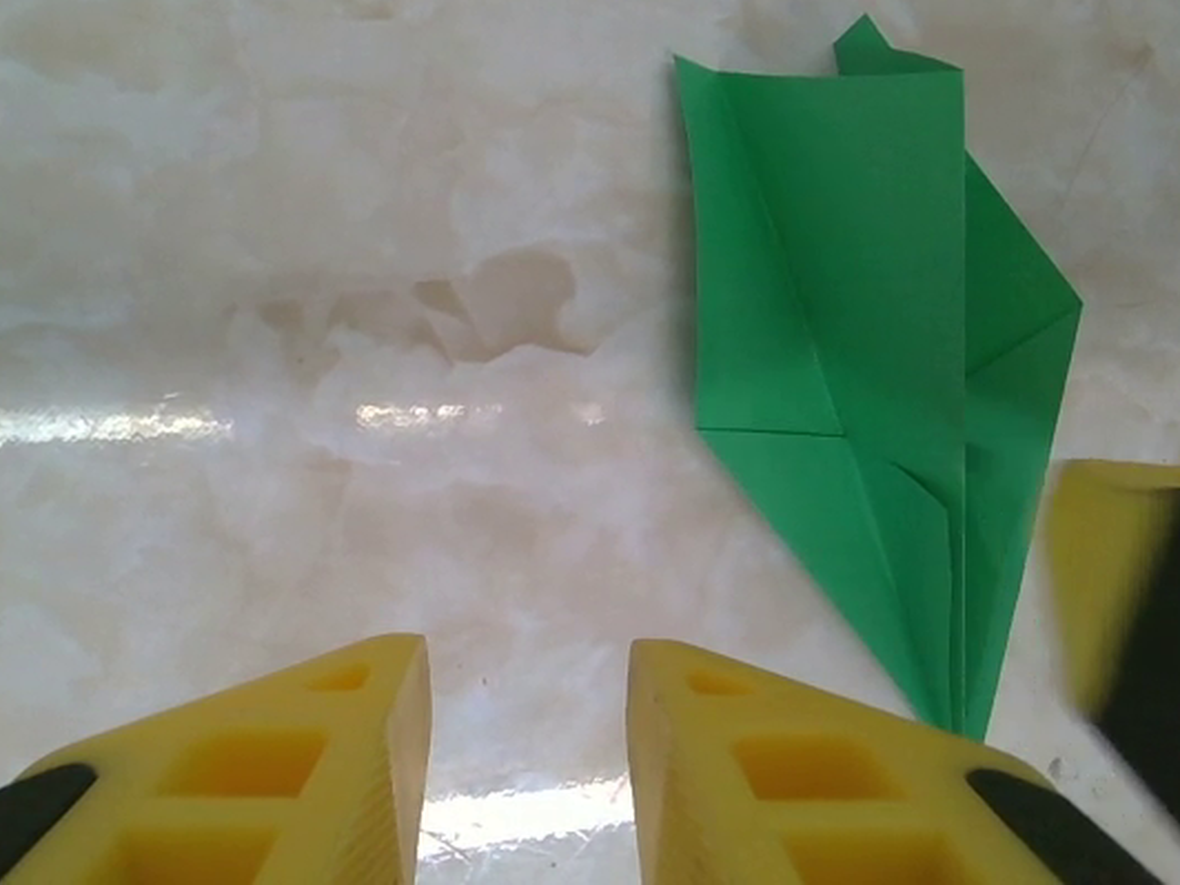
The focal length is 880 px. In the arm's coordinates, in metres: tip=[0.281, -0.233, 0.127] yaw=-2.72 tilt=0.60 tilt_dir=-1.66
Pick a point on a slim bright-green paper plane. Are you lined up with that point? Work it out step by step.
Slim bright-green paper plane: pixel (886, 320)
Spot straight below the gripper: (372, 533)
Error right in the image ≈ 0.122 m
Error up in the image ≈ 0.052 m
Image right, in the arm's axes = (cos(yaw), sin(yaw)) = (cos(-2.72), sin(-2.72)) = (-0.912, -0.409)
Image up, in the arm's axes = (-sin(yaw), cos(yaw)) = (0.409, -0.912)
Move = error right × image right + error up × image up = 0.122 × (-0.912, -0.409) + 0.052 × (0.409, -0.912) = (-0.090, -0.097) m
Goal = tip + move = (0.281, -0.233) + (-0.090, -0.097) = (0.191, -0.330) m
Distance to move = √((-0.090)² + (-0.097)²) = 0.132 m
Lined up (within 0.02 m)? 0.132 ≥ 0.02, so no
